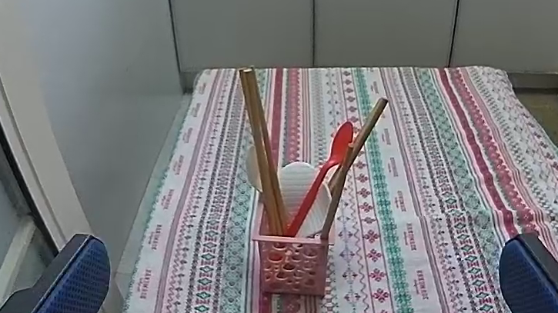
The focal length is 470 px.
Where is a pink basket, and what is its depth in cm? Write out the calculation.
Position in the image: (289, 263)
Edges: (258, 253), (326, 259)
Span in pixels = sqrt((326 - 258)^2 + (259 - 253)^2) = 68 px
True span ≈ 6.8 cm
Depth = focal length * true span / span in pixels = 470 * 6.8 / 68 = 47.0 cm
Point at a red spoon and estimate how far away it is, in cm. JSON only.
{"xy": [345, 134], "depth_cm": 48.8}
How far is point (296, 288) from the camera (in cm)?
48.8
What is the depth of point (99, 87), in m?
0.836
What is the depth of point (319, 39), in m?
1.330
